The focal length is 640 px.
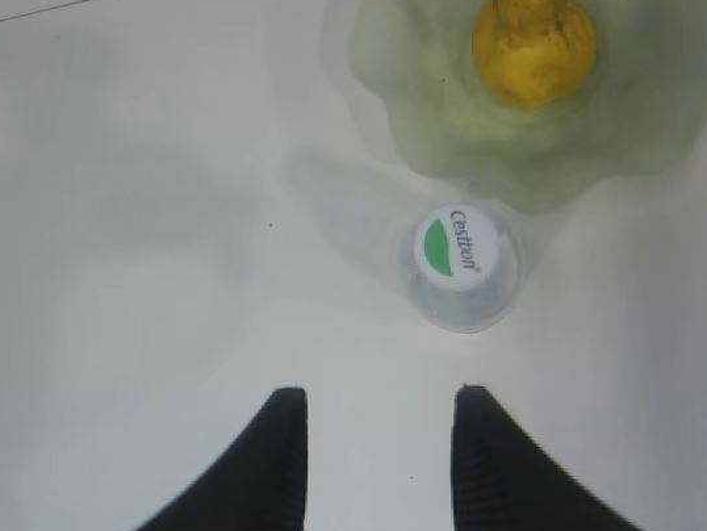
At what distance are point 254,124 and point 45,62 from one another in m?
0.169

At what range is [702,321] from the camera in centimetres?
37.8

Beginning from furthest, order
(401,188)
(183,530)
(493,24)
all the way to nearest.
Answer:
1. (401,188)
2. (493,24)
3. (183,530)

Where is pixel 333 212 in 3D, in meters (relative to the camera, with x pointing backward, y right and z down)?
(-0.428, -0.013, -0.035)

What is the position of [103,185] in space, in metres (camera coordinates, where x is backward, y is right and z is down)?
(-0.459, -0.175, -0.056)

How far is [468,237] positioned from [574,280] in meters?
0.187

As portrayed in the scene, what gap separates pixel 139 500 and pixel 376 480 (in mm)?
156

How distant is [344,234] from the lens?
0.424 meters

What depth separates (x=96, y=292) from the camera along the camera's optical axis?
1.475ft

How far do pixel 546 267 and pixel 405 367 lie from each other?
0.352 feet

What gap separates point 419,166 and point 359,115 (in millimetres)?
64

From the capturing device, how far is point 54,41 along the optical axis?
1.579 ft

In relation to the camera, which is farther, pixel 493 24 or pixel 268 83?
pixel 268 83

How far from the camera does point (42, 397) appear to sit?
0.446 meters

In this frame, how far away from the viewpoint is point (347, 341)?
415 mm

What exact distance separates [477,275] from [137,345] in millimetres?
286

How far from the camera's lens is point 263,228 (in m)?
0.435

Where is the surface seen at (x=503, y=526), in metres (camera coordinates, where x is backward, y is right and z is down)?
(-0.082, 0.019, 0.033)

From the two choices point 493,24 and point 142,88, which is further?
point 142,88

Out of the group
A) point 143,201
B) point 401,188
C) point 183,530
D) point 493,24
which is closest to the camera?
point 183,530

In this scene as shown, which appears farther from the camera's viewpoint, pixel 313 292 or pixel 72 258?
pixel 72 258

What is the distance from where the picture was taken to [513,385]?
392 mm

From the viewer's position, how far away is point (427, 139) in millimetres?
407
